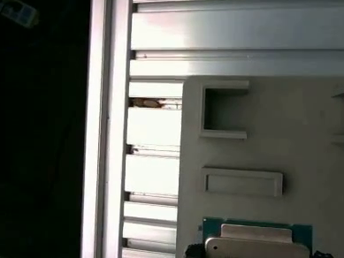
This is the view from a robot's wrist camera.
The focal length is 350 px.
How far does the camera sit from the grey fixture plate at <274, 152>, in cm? 27.2 cm
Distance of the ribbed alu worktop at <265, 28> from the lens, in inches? 11.0 in
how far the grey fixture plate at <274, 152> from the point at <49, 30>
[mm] 1068 mm
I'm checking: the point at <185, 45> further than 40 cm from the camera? no
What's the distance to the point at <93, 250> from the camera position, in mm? 295 mm
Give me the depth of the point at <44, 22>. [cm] 115.3 cm
